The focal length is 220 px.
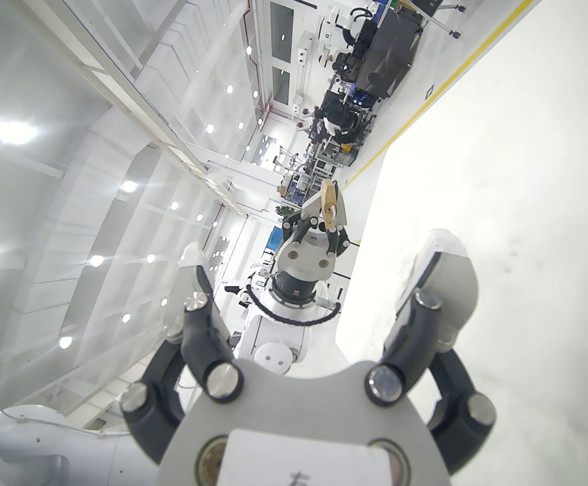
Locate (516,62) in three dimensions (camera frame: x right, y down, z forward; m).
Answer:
(0.320, -0.242, 0.286)

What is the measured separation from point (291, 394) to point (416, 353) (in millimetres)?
45

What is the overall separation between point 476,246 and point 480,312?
0.269 ft

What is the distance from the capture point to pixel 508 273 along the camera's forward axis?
0.22 m

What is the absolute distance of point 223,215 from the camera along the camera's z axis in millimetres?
7889

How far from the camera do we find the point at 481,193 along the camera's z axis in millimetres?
287

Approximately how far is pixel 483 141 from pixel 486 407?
1.229ft

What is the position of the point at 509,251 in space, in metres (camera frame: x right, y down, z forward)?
(0.229, 0.024, 0.223)

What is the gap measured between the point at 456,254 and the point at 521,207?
220 mm

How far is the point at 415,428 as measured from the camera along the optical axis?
0.06m

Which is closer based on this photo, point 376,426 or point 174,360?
point 376,426

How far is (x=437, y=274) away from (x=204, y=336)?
99 millimetres

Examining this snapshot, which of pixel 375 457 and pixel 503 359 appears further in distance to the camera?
pixel 503 359

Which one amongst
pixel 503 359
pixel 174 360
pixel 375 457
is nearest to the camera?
pixel 375 457

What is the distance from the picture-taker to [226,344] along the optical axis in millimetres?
84

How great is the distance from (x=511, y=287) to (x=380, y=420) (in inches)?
9.60

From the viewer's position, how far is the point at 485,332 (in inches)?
8.71

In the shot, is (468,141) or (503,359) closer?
(503,359)

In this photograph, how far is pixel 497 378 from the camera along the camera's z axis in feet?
0.63

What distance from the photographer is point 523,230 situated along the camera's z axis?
0.21 meters

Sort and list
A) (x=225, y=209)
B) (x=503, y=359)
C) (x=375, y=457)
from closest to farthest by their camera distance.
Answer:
(x=375, y=457)
(x=503, y=359)
(x=225, y=209)

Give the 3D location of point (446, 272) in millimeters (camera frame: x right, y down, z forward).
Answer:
(64, 18, 92)

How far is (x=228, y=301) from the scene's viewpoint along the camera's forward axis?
6.83 metres
